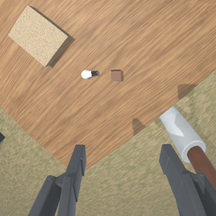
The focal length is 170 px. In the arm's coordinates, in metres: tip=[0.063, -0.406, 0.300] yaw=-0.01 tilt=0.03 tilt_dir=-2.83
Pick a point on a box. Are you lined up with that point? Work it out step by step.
Box: at (39, 36)
Spot straight below the gripper: (117, 88)
Gap right in the image ≈ -0.185 m
Gap up in the image ≈ 0.139 m
Image right, in the arm's axes = (cos(yaw), sin(yaw)) = (cos(-0.01), sin(-0.01)) = (1.000, -0.010)
Image up, in the arm's axes = (-sin(yaw), cos(yaw)) = (0.010, 1.000)
Move = gap right × image right + gap up × image up = -0.185 × (1.000, -0.010) + 0.139 × (0.010, 1.000) = (-0.184, 0.141) m
Target = tip + move = (0.063, -0.406) + (-0.184, 0.141) = (-0.121, -0.265) m
Length of the move = √((-0.184)² + 0.141²) = 0.232 m
Lined up (within 0.02 m)? 0.232 ≥ 0.02, so no
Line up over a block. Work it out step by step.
Block: at (115, 75)
Spot straight below the gripper: (117, 88)
Gap right in the image ≈ -0.005 m
Gap up in the image ≈ 0.038 m
Image right, in the arm's axes = (cos(yaw), sin(yaw)) = (cos(-0.01), sin(-0.01)) = (1.000, -0.010)
Image up, in the arm's axes = (-sin(yaw), cos(yaw)) = (0.010, 1.000)
Move = gap right × image right + gap up × image up = -0.005 × (1.000, -0.010) + 0.038 × (0.010, 1.000) = (-0.005, 0.038) m
Target = tip + move = (0.063, -0.406) + (-0.005, 0.038) = (0.058, -0.368) m
Length of the move = √((-0.005)² + 0.038²) = 0.038 m
Lined up already (within 0.02 m)? 0.038 ≥ 0.02, so no
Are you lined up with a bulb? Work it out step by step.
Bulb: at (89, 74)
Spot straight below the gripper: (117, 88)
Gap right in the image ≈ -0.070 m
Gap up in the image ≈ 0.040 m
Image right, in the arm's axes = (cos(yaw), sin(yaw)) = (cos(-0.01), sin(-0.01)) = (1.000, -0.010)
Image up, in the arm's axes = (-sin(yaw), cos(yaw)) = (0.010, 1.000)
Move = gap right × image right + gap up × image up = -0.070 × (1.000, -0.010) + 0.040 × (0.010, 1.000) = (-0.070, 0.041) m
Target = tip + move = (0.063, -0.406) + (-0.070, 0.041) = (-0.007, -0.365) m
Length of the move = √((-0.070)² + 0.041²) = 0.081 m
Lined up (within 0.02 m)? 0.081 ≥ 0.02, so no
